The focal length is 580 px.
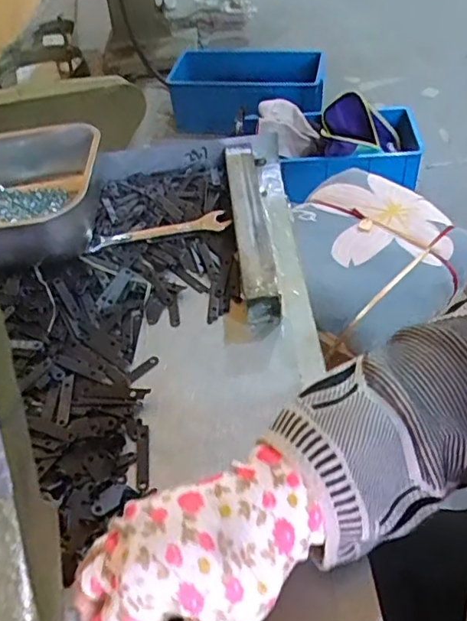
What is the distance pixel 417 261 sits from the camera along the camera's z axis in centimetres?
88.6

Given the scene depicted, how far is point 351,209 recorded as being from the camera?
3.269 feet

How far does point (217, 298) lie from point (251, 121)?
1591 millimetres

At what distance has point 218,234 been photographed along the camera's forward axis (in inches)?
22.07

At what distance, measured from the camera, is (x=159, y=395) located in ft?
1.419

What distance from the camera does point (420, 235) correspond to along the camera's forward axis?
3.084 ft

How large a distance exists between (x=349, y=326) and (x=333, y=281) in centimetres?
7.3

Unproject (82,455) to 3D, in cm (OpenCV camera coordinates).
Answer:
(-10.3, 9.9, 39.8)

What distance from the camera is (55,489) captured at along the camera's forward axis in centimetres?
38.2

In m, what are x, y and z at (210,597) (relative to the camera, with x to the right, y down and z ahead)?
(-0.010, 0.128, 0.257)

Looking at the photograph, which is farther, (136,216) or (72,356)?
(136,216)

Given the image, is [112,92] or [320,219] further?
[112,92]

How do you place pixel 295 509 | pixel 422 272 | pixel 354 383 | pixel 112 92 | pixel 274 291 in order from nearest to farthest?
1. pixel 295 509
2. pixel 354 383
3. pixel 274 291
4. pixel 422 272
5. pixel 112 92

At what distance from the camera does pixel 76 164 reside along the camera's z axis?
0.629 meters

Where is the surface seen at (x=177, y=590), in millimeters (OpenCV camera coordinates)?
(-24, 122, 252)

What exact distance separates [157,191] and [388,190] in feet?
1.789

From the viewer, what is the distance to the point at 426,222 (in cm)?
94.9

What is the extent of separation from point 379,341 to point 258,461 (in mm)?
580

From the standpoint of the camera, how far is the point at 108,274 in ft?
1.756

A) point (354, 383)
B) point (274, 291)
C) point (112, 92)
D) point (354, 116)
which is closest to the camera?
point (354, 383)

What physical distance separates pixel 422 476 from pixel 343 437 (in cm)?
5.3

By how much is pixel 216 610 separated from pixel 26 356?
278 millimetres

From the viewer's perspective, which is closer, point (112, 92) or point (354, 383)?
point (354, 383)
